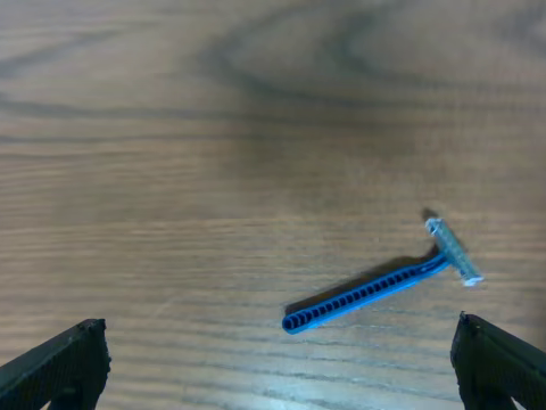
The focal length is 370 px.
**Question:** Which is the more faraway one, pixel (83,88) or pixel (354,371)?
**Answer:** pixel (83,88)

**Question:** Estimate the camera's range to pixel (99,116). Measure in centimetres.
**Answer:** around 26.6 cm

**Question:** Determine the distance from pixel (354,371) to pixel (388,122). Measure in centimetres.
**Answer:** around 15.6 cm

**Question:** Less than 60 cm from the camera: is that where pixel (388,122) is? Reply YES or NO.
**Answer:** YES

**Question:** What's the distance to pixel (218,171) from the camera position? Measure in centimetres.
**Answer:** around 24.9 cm

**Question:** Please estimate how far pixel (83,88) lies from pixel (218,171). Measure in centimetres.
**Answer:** around 12.3 cm

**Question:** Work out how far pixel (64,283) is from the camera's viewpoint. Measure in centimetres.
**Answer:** around 25.8 cm

